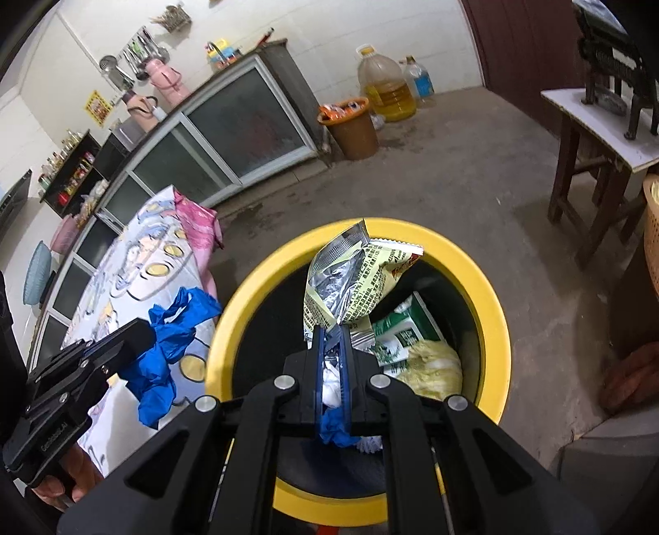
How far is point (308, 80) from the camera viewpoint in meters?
1.264

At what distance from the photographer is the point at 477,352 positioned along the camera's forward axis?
0.505 feet

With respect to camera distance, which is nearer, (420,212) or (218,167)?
(420,212)

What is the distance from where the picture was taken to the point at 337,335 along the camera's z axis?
11.2 cm

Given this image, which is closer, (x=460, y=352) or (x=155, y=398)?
(x=155, y=398)

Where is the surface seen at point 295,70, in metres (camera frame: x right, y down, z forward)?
(-0.194, -1.133, 1.122)

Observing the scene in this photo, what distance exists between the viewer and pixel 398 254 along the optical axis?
0.456ft

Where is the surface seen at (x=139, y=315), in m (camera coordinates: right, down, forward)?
(-0.272, 0.069, 0.283)

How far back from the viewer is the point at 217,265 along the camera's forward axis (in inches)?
48.13

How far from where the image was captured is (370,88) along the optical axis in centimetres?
117.9

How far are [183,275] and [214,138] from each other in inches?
39.03

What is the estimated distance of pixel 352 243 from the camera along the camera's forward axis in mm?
147

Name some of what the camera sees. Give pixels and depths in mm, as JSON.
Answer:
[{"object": "bin", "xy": [462, 258], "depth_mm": 175}, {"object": "wrapper", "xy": [354, 284], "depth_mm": 123}]

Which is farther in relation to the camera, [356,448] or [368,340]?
[356,448]

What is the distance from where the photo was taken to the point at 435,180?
2.926 ft

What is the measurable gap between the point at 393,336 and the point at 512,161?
3.195 ft

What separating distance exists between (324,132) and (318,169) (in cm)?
21.1

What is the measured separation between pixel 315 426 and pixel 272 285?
8.63 inches
